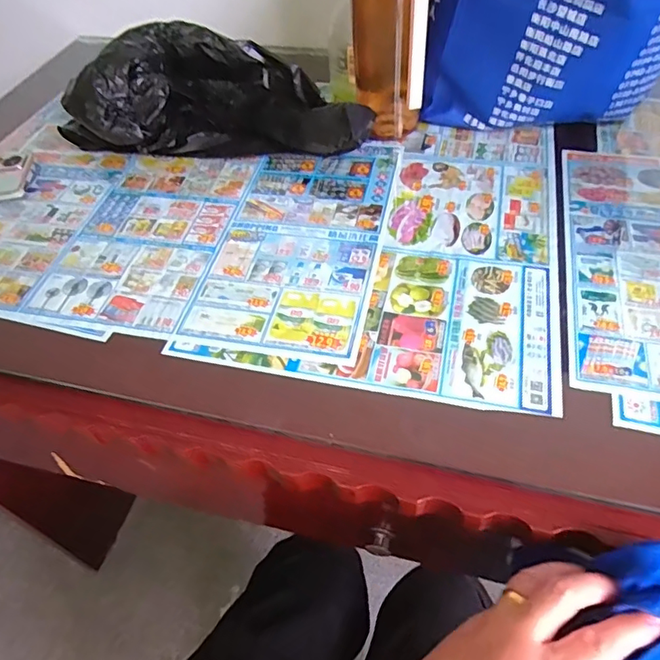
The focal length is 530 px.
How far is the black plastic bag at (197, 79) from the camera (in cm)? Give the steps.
Opposite edges: (62, 106), (370, 108)
Actual size ≈ 33.0 cm
Apparent size = √((370 - 62)² + (108 - 106)²) = 308 px
Depth = focal length × actual size / apparent size = 530 × 33.0 / 308 = 56.8 cm
